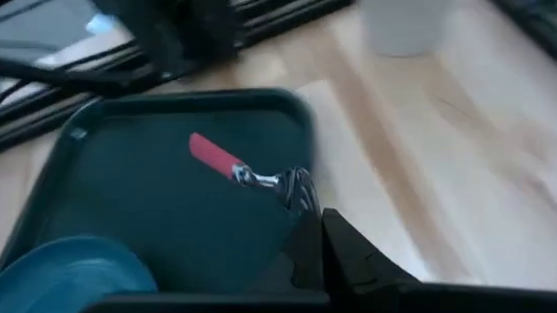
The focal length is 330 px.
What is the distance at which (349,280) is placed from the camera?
6.2cm

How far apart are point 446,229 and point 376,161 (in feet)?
0.324

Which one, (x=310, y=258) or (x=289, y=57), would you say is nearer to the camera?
(x=310, y=258)

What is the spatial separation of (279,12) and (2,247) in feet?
1.680

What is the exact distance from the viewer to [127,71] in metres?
0.525

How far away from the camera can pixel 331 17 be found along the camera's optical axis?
50.3 centimetres

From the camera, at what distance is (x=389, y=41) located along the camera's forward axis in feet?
1.381

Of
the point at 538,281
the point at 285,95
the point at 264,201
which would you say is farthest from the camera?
the point at 285,95

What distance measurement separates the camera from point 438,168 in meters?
0.342

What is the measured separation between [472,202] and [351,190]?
0.118m

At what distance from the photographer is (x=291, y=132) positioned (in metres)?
0.410

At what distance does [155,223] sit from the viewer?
0.390 m

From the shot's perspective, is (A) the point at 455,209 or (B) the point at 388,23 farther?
(B) the point at 388,23

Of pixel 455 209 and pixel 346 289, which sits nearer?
pixel 346 289

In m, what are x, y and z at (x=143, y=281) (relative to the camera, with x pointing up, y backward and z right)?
(-0.126, -0.325, -0.136)

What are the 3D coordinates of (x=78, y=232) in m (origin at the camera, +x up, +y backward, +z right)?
(-0.096, -0.412, -0.254)

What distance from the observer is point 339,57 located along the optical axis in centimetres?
45.7

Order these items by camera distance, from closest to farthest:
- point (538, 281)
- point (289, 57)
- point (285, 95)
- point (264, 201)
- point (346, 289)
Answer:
point (346, 289) < point (538, 281) < point (264, 201) < point (285, 95) < point (289, 57)

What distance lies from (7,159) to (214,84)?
0.362 m

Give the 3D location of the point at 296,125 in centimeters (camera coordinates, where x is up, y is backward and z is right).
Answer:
(3.8, -41.4, 2.3)

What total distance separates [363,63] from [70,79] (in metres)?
0.405

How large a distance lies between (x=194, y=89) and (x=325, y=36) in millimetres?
209

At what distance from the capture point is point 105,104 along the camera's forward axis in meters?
0.499
